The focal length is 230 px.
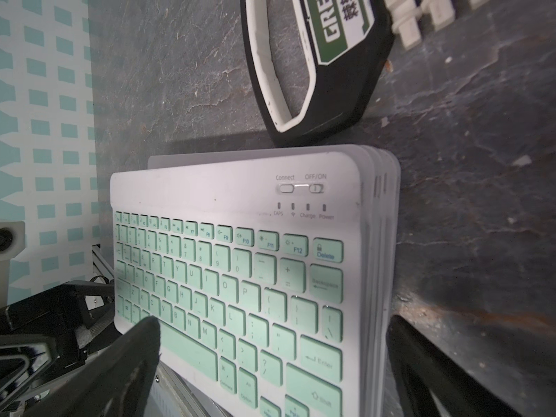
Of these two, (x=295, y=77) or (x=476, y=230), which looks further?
(x=295, y=77)

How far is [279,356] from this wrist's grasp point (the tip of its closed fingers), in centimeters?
4.3

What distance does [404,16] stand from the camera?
10.4cm

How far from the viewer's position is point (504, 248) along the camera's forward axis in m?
0.097

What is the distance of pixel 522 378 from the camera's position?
96 millimetres

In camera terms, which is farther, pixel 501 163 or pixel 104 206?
pixel 104 206

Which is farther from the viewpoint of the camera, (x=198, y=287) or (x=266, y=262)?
(x=198, y=287)

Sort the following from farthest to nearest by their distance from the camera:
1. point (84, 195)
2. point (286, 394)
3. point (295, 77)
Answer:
point (84, 195) > point (295, 77) > point (286, 394)

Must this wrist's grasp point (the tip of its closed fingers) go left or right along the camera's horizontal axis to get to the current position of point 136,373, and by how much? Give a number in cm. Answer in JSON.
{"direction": "left", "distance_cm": 5.0}

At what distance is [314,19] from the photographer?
128mm

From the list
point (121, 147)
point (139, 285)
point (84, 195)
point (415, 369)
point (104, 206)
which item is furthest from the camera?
point (84, 195)

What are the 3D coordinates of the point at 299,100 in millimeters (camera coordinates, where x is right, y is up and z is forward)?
(14, 67, 153)

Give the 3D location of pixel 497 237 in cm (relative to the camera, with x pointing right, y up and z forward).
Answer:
(9.0, -1.1, 9.8)

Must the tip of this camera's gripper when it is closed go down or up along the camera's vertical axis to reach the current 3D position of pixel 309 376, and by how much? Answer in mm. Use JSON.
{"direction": "down", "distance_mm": 31}

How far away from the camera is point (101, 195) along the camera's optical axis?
521 mm

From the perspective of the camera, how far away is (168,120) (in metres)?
0.279

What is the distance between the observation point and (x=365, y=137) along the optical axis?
0.129 meters

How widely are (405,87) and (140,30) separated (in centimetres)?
36.7

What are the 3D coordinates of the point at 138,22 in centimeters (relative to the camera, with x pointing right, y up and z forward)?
(-19.7, 24.5, 31.9)

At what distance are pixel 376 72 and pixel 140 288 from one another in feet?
0.759

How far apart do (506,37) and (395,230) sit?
0.084m

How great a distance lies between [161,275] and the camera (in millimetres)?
193

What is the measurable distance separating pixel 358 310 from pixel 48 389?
0.311 metres

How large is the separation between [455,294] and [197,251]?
15.3 cm

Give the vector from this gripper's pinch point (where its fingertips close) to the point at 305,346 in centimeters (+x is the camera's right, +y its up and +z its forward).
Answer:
(1.5, -1.7, 2.4)

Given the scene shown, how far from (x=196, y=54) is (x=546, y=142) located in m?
0.261

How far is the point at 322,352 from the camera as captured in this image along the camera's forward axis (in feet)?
0.378
